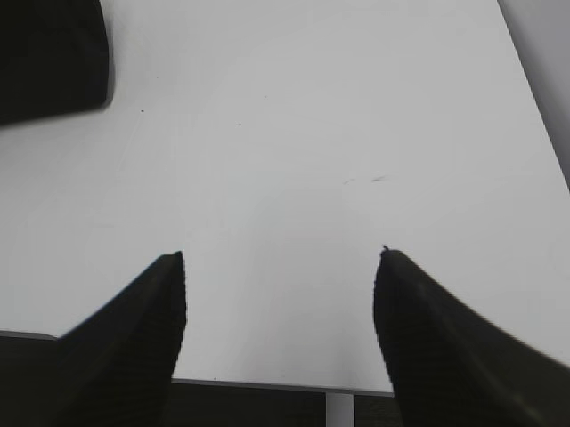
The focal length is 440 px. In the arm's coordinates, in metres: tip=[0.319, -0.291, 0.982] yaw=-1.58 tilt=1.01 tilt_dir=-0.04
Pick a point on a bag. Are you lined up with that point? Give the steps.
Bag: at (50, 53)
Going straight down, the gripper lands at: (267, 403)
Error right in the image: about -0.185 m
Error up in the image: about 0.267 m
Image right, in the arm's axes = (cos(yaw), sin(yaw)) = (cos(-1.58), sin(-1.58)) = (-0.009, -1.000)
Image up, in the arm's axes = (-sin(yaw), cos(yaw)) = (1.000, -0.009)
Move = error right * image right + error up * image up = -0.185 * (-0.009, -1.000) + 0.267 * (1.000, -0.009) = (0.269, 0.183) m
New position = tip + move = (0.319, -0.291) + (0.269, 0.183) = (0.588, -0.108) m
Length of the move = sqrt(0.269^2 + 0.183^2) = 0.325 m
Lined up (within 0.02 m)? 0.325 >= 0.02, so no
